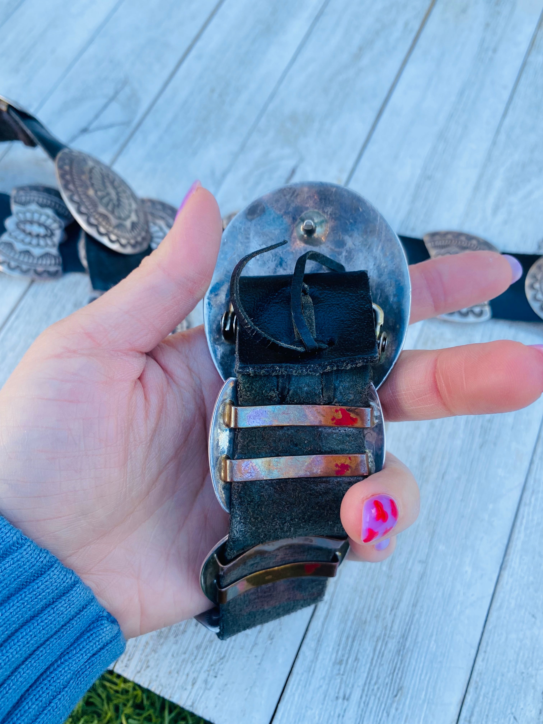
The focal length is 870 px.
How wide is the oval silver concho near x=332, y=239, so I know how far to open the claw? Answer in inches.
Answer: 2.7
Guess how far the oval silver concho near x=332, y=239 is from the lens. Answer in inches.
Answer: 11.1
